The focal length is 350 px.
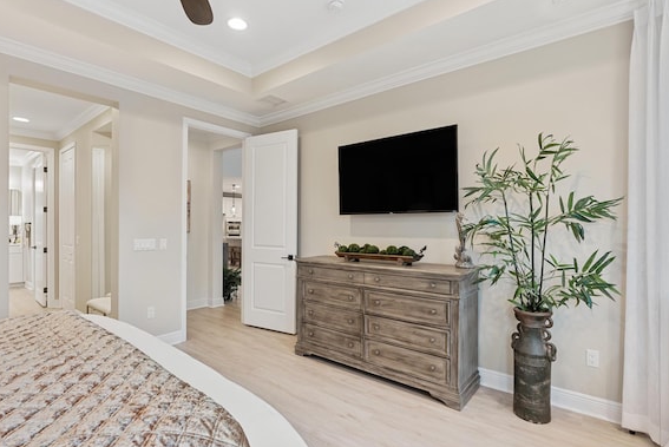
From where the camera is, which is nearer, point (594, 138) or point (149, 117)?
point (594, 138)

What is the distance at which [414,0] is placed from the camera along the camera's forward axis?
2.54 metres

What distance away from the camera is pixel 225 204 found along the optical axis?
1262 centimetres

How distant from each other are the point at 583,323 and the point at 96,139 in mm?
5513

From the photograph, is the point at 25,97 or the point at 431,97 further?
the point at 25,97

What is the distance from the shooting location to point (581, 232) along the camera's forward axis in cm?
218

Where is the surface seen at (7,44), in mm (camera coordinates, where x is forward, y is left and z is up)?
(2569, 2452, 1343)

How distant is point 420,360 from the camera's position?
2.55m

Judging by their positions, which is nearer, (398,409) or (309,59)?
(398,409)

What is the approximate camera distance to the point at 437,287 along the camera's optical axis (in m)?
2.50

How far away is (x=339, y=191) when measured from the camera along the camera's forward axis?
145 inches

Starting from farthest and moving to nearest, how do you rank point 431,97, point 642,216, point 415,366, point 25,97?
point 25,97 → point 431,97 → point 415,366 → point 642,216

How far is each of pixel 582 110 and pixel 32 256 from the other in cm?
812

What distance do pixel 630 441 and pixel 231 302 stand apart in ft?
16.6

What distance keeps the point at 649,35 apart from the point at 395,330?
2.46 m

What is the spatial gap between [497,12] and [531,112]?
0.75 metres

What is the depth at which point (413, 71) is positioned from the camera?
3137 millimetres

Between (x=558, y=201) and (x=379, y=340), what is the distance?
1.67 meters

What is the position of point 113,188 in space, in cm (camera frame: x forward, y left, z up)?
(329, 213, 34)

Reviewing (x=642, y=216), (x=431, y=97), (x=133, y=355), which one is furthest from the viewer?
(x=431, y=97)

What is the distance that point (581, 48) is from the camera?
2436 millimetres

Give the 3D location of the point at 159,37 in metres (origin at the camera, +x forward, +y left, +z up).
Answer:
(2.95, 1.49, 1.59)

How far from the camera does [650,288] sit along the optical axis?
2.06 meters
